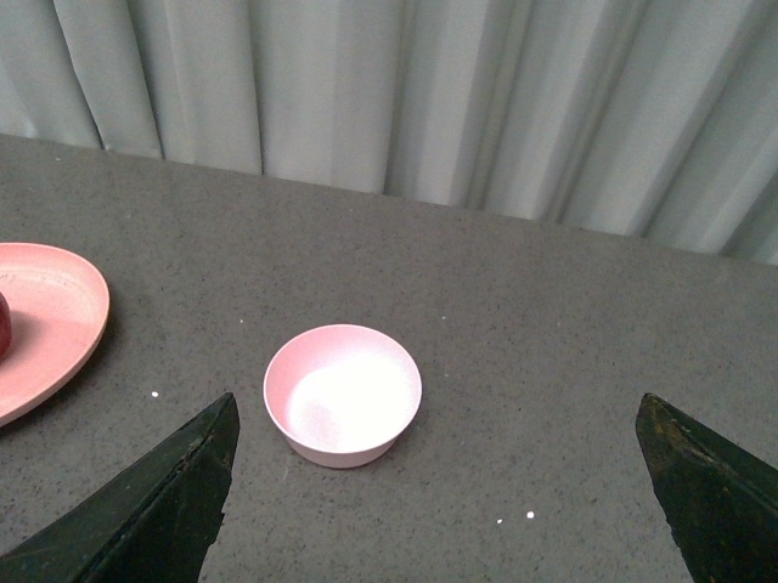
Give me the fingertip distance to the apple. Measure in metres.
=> 0.418 meters.
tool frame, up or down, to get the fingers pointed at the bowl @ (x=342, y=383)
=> Down.
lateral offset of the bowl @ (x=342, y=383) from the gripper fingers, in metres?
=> 0.049 meters to the left.
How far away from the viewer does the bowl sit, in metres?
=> 0.414 meters.
